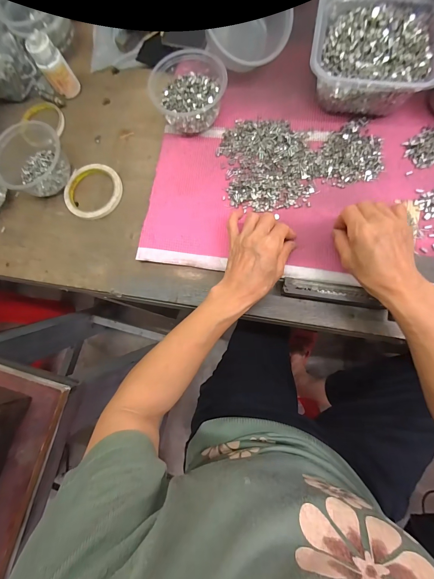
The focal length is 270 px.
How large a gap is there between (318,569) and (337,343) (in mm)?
898

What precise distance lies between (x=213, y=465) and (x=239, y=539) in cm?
9.4

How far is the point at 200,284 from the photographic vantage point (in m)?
0.408

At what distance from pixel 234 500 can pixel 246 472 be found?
4.1cm

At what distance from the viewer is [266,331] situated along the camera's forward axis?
583mm

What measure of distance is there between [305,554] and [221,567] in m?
0.076

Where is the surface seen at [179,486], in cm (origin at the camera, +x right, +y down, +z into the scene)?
(-3.6, 18.5, 25.2)

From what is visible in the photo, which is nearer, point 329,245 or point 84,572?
point 84,572

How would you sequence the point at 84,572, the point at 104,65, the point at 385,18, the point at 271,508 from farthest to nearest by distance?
1. the point at 104,65
2. the point at 385,18
3. the point at 271,508
4. the point at 84,572

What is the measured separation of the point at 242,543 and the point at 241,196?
0.394m

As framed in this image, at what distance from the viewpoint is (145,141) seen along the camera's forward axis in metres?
0.464

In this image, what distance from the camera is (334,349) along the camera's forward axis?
101.7cm

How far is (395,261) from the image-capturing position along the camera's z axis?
0.949 ft

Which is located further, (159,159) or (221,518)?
(159,159)

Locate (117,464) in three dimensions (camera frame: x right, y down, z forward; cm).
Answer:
(-9.3, 16.3, 25.0)

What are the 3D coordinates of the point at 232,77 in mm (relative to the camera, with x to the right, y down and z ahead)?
(25, -346, 438)

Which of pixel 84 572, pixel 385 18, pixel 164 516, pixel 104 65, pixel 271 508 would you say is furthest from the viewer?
pixel 104 65

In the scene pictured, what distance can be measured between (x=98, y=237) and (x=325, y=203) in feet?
1.175

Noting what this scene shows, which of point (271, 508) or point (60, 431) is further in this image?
point (60, 431)

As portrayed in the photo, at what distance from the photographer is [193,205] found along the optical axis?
424 millimetres

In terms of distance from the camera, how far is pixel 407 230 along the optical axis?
0.297 m

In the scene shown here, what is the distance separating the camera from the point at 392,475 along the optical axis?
46.5 cm

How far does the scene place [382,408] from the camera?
0.556 metres
